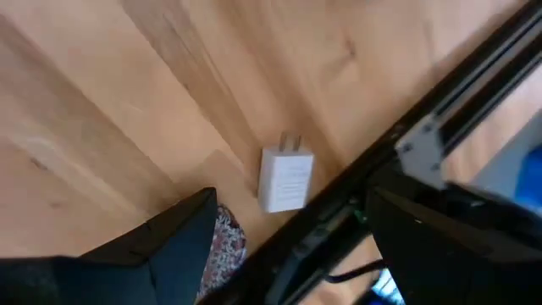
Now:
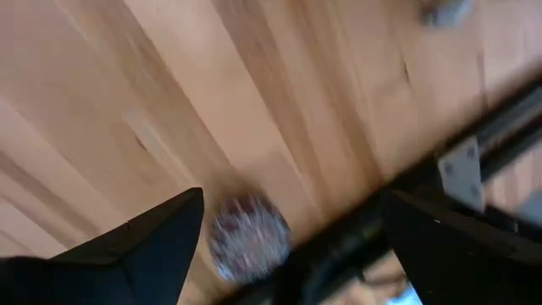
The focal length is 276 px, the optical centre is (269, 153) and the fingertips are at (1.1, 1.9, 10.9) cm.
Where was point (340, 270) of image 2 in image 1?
[306, 273]
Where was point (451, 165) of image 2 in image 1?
[410, 145]
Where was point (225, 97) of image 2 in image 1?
[143, 97]
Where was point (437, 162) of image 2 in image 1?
[395, 143]
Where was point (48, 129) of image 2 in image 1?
out of view
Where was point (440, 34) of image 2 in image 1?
[383, 7]
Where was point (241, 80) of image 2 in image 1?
[161, 75]
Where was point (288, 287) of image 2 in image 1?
[251, 299]
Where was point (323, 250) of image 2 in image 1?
[285, 252]
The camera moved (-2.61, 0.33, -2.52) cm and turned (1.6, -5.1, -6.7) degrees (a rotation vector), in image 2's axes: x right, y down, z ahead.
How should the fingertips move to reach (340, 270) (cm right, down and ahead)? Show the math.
Match in image 1: (306, 273)
Lens distortion: small
Without the rotation = (306, 273) rotated by (-1.6, 5.1, 6.7) degrees = (317, 289)
Disparity in x = 317 - 340 = -23 px
Pixels from centre = 317 - 269 = 48 px
Depth = (focal length · move right - pixels from centre · move ahead) / disparity = (276 · (-2.61) - 48 · (-2.52)) / (-23) = (-720.36 - (-120.96)) / (-23) = -599.4 / (-23) = 26.1 cm
Right of the camera ≈ 6.7 cm
Down from the camera ≈ 11.2 cm
Offset = (right, down, depth) - fingertips = (6.7, 11.2, 26.1) - (1.1, 1.9, 10.9) = (5.6, 9.3, 15.2) cm
Would closing now pinch that exact spot? no
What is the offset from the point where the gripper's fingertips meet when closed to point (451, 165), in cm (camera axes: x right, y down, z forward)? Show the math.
Match in image 1: (410, 145)
Lens distortion: small
Without the rotation = (410, 145) rotated by (-1.6, 5.1, 6.7) degrees = (442, 171)
Disparity in x = 442 - 451 = -9 px, too small to triangulate
Estimated depth ≈ 27.7 cm
Right of the camera ≈ 18.6 cm
Down from the camera ≈ 1.2 cm
Offset = (right, down, depth) - fingertips = (18.6, 1.2, 27.7) - (1.1, 1.9, 10.9) = (17.5, -0.7, 16.8) cm
Would closing now pinch that exact spot? no
